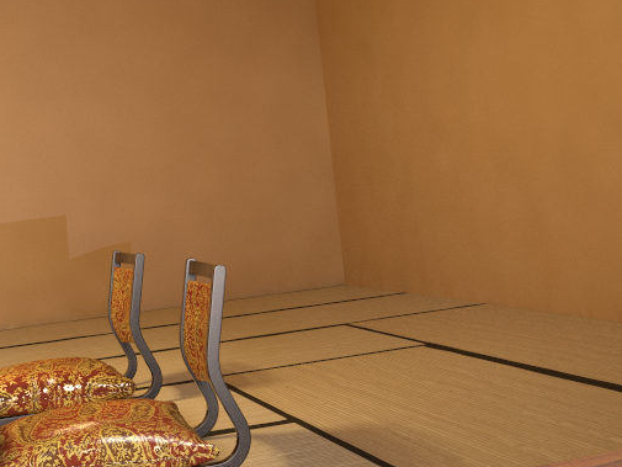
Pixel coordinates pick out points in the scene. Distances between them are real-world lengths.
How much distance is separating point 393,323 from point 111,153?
259cm

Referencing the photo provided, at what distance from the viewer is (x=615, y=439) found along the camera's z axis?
2906 mm

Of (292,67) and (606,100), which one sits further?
(292,67)

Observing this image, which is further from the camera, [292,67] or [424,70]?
[292,67]

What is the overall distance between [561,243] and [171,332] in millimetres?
2138

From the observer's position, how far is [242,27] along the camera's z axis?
749 centimetres

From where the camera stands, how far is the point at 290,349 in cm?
496

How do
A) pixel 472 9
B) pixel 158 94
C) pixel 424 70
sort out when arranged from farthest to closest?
pixel 158 94, pixel 424 70, pixel 472 9

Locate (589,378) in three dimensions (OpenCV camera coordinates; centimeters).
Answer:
(91, 47, 370)

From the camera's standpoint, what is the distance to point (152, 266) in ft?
23.9

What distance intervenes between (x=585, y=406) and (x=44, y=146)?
462cm

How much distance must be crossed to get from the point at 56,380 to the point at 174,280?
11.6ft

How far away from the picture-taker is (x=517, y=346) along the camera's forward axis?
4473mm

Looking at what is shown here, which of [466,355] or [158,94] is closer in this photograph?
[466,355]

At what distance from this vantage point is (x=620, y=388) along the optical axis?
3523 mm

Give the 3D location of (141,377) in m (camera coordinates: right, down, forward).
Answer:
(-0.71, 0.60, 4.55)

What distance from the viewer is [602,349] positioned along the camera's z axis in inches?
167

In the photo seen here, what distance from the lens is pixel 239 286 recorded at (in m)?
7.50

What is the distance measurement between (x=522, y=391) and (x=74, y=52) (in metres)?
4.46

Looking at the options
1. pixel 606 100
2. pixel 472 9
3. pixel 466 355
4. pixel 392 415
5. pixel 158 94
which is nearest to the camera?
pixel 392 415

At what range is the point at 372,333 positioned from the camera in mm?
5225

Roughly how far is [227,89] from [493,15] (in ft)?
8.01

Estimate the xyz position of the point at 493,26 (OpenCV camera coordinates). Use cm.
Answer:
(91, -104, 553)
